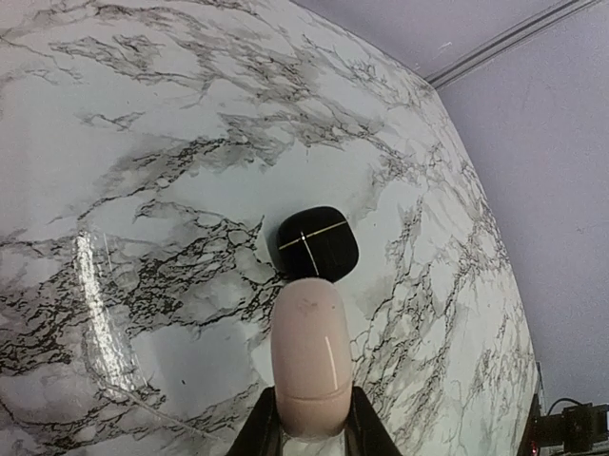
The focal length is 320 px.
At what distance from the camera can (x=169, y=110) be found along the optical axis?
16.0 centimetres

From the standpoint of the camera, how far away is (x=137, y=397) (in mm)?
104

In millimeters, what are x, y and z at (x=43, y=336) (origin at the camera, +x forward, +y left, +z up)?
(87, 100, -38)

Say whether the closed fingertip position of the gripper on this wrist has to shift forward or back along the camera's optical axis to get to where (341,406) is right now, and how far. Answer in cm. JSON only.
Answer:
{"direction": "back", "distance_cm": 2.3}

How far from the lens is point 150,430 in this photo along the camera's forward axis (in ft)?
0.33

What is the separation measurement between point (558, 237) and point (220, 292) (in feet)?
2.31

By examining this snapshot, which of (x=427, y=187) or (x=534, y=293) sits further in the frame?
(x=534, y=293)

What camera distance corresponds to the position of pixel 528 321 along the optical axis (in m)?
0.60

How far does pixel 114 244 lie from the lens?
12.0 cm

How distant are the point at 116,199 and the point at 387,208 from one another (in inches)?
8.72

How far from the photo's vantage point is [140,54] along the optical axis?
0.510 ft

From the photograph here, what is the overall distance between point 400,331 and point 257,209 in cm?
14.4

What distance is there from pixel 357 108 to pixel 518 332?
491mm

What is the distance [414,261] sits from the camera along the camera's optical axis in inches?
11.25

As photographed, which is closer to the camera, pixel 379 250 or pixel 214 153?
pixel 214 153

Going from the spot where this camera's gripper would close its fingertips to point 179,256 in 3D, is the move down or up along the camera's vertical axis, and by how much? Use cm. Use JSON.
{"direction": "up", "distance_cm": 4.3}

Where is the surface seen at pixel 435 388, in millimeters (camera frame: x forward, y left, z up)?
(244, -109, -134)

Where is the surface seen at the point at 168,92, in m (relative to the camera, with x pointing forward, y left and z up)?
(0.163, 0.083, 0.083)

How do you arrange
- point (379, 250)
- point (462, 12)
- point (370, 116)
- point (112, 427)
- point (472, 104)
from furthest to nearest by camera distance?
point (472, 104)
point (462, 12)
point (370, 116)
point (379, 250)
point (112, 427)

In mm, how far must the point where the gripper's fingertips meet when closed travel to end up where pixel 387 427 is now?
137

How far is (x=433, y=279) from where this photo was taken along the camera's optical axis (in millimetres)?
301

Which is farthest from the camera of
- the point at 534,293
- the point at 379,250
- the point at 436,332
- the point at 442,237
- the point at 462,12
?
the point at 534,293

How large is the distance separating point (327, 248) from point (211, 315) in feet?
0.23

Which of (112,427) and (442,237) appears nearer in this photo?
(112,427)

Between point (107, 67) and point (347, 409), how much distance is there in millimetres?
196

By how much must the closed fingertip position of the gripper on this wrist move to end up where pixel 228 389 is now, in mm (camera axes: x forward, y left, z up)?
(39, 38, -18)

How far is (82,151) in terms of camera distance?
11.9 centimetres
